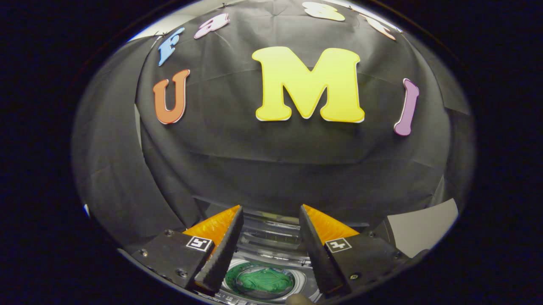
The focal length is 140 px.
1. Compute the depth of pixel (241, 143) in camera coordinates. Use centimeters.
Roughly 48.8cm from the viewpoint.
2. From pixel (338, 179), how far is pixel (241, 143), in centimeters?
Around 39.8cm.
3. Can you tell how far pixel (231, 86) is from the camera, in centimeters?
It's 40.2cm away.
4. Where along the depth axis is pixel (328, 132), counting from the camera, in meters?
Somewhere near 0.418m.
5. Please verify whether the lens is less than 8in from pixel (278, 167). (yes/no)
No
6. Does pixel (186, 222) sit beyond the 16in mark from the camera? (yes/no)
Yes
